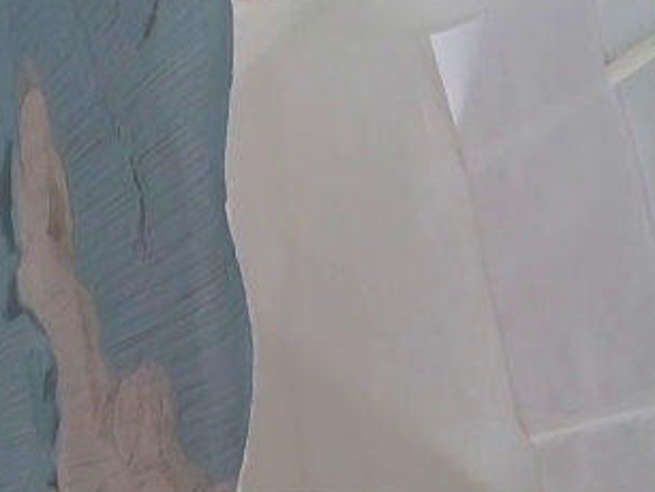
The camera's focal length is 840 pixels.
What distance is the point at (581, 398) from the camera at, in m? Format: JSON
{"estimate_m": 0.186}
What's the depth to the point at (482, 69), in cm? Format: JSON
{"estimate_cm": 21.1}
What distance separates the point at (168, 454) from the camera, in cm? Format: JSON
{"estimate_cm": 9.6}
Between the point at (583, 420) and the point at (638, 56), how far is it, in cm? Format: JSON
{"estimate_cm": 7.5}
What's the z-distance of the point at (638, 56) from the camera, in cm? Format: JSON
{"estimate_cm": 18.6}
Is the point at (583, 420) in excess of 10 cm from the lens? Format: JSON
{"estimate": true}
